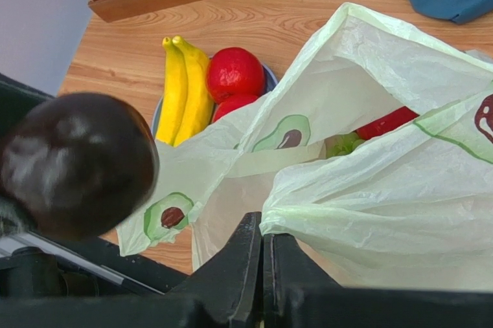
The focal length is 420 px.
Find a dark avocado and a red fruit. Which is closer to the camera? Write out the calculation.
Dark avocado: pixel (76, 157), depth ≈ 15.7 cm
Red fruit: pixel (234, 71), depth ≈ 51.6 cm
Compare the depths: 15.7 < 51.6
Answer: dark avocado
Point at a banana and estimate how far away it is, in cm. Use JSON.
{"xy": [173, 102], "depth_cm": 57.5}
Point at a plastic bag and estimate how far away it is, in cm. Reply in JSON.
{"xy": [488, 200], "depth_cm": 15.1}
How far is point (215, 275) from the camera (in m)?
0.09
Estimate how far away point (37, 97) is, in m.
0.20
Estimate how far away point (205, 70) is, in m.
0.56
